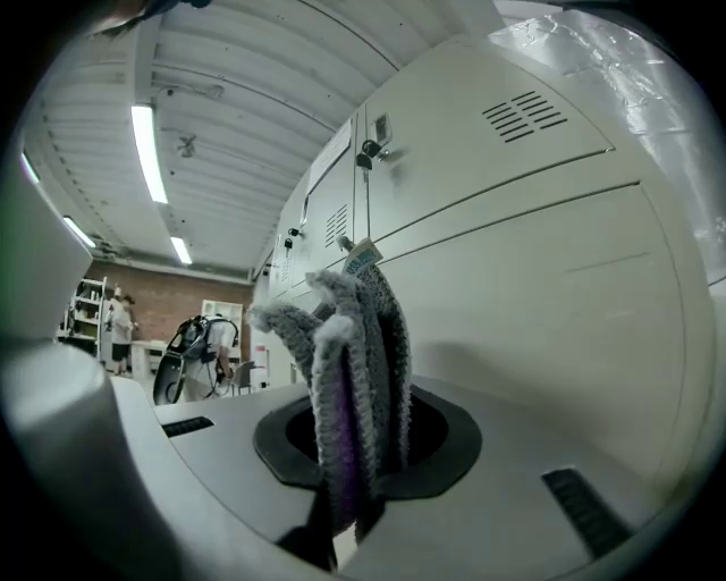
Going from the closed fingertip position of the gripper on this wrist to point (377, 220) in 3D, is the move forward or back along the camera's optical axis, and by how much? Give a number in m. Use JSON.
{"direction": "forward", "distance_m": 0.097}

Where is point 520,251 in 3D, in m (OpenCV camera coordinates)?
(0.101, -0.025, 0.091)

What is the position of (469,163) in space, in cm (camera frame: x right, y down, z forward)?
(9.1, -11.3, 12.2)

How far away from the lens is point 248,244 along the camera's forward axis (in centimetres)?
292.0

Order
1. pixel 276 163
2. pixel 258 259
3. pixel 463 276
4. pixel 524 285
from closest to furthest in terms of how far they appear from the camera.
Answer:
pixel 524 285 < pixel 463 276 < pixel 276 163 < pixel 258 259

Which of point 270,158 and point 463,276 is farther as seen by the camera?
point 270,158

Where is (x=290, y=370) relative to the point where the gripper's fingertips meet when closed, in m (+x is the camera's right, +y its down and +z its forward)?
(-0.171, 0.136, 0.246)

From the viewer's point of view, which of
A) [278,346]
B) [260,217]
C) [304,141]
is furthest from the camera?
[260,217]

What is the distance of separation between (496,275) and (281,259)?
1.941 feet

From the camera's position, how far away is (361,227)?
0.743ft

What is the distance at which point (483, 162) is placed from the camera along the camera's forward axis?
0.367 ft

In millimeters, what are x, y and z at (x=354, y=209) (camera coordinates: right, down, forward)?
(-22, -121, 248)

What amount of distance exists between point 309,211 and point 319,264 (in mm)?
199

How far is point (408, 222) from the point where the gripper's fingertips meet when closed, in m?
0.142

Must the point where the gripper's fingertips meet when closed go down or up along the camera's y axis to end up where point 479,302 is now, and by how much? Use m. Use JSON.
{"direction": "up", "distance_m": 0.043}

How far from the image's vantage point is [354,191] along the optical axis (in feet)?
0.848

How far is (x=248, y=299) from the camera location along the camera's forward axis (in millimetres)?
3970

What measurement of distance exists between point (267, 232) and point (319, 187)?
2876 millimetres

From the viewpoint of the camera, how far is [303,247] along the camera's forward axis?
1.288 ft

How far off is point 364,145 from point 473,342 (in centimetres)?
26.2

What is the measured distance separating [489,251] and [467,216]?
3.5 cm

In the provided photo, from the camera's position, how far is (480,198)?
11.4 centimetres

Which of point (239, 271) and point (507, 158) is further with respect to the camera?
point (239, 271)

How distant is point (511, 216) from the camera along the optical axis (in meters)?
0.096

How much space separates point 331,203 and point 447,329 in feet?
1.004

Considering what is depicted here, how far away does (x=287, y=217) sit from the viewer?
23.80 inches

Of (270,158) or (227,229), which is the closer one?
(270,158)
